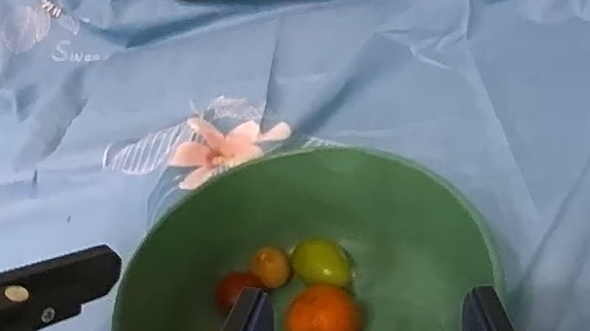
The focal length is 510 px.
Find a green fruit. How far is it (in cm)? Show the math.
Position in the image: (317, 259)
Edges: (291, 259), (351, 265)
Size in pixels = √((351 − 291)² + (265 − 259)²) = 60 px
Real size ≈ 3.9 cm
Distance from the camera = focal length × real size / size in pixels = 510 × 3.9 / 60 = 33.1 cm
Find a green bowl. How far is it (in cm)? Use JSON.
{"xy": [417, 248], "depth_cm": 31.1}
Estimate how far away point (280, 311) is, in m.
0.316
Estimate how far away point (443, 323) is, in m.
0.286
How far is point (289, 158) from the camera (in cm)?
31.6
